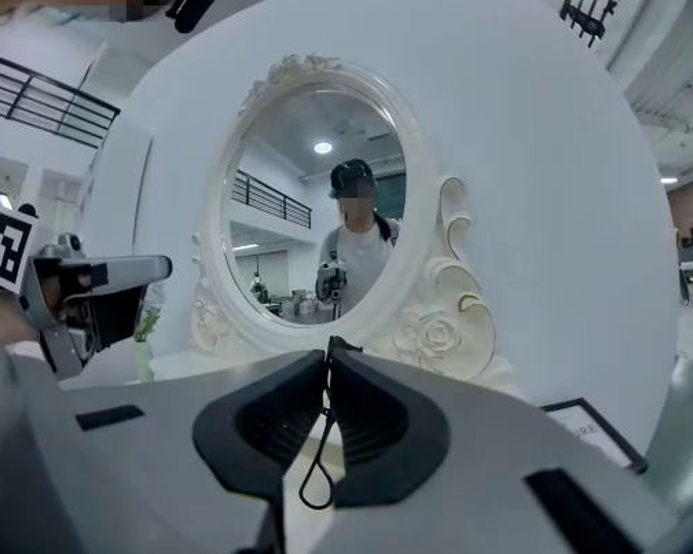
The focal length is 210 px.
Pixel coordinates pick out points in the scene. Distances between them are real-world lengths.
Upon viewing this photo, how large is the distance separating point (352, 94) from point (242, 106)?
0.303 m

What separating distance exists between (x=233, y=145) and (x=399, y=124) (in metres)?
0.429

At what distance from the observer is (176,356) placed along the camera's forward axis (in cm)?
43.5

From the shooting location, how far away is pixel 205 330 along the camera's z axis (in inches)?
17.41

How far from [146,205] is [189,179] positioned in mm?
416

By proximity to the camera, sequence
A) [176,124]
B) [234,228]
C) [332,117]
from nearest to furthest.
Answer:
[332,117], [234,228], [176,124]

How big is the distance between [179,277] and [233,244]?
262mm

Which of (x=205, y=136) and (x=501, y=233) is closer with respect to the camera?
(x=501, y=233)

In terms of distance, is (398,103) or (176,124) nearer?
(398,103)

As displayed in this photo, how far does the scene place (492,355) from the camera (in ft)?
0.851

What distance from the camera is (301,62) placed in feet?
1.083

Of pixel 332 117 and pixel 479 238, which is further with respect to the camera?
pixel 332 117

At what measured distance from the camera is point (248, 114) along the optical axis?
1.339ft

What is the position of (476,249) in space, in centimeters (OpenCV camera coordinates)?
(18.7, -3.6, 27.2)

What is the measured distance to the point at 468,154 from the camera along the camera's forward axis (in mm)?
267

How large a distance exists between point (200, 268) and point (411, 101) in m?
0.604

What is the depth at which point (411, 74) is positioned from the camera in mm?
282

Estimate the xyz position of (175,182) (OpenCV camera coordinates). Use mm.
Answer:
(-628, -332, 571)

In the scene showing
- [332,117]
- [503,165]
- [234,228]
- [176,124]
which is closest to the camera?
[503,165]

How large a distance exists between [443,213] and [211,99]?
88.4 centimetres

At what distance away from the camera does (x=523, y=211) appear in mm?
248

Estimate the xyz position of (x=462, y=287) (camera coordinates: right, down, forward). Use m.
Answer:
(0.165, 0.018, 0.278)

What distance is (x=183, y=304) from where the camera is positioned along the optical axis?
0.538 metres
